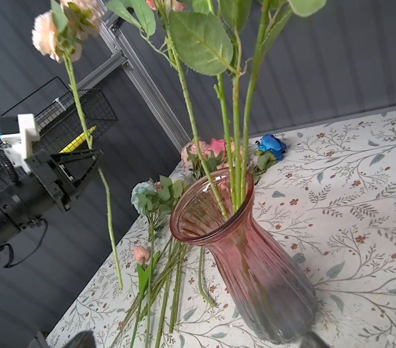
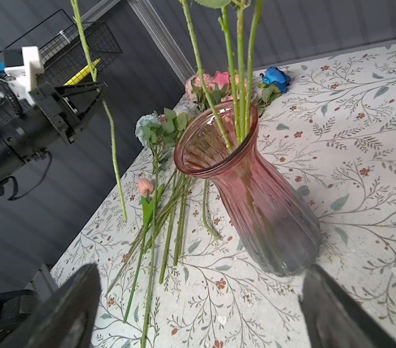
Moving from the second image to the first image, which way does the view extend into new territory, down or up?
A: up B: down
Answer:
A
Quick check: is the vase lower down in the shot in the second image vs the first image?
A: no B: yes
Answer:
A
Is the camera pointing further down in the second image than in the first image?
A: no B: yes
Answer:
B
